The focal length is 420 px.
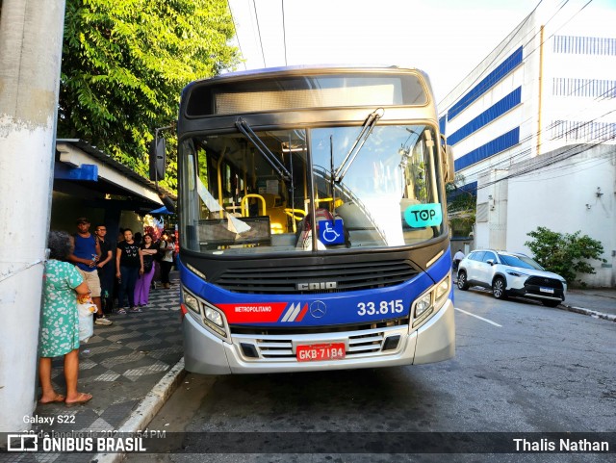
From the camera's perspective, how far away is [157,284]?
14.6 meters

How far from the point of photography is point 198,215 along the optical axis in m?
4.05

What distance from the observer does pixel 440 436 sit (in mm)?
3381

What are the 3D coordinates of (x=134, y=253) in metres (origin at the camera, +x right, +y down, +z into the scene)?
(-3.53, 0.45, 8.52)

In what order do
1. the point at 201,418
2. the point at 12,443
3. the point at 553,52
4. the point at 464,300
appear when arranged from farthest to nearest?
the point at 553,52 → the point at 464,300 → the point at 201,418 → the point at 12,443

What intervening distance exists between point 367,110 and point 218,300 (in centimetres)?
224

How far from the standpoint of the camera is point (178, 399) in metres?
4.38

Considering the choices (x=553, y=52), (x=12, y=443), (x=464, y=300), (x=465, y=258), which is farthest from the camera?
(x=553, y=52)

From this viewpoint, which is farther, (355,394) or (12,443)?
(355,394)

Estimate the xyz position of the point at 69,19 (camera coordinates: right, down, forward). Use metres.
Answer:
(-4.23, -3.76, 7.45)

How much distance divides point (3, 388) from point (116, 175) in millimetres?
5097

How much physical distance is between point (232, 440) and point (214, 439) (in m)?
0.16

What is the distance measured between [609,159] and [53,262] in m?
21.3

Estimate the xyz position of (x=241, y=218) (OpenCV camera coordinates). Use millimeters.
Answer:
(-643, -120, 4035)

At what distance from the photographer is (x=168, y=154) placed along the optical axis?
41.0ft

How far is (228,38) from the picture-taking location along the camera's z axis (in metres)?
16.4

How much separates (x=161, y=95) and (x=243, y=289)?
22.5 feet

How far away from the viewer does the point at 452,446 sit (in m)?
3.22

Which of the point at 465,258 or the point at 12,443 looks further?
the point at 465,258

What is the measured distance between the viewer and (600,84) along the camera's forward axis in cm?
2941

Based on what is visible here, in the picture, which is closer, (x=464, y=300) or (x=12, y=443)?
(x=12, y=443)

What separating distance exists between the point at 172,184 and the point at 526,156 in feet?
86.4

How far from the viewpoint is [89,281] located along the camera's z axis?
687 cm
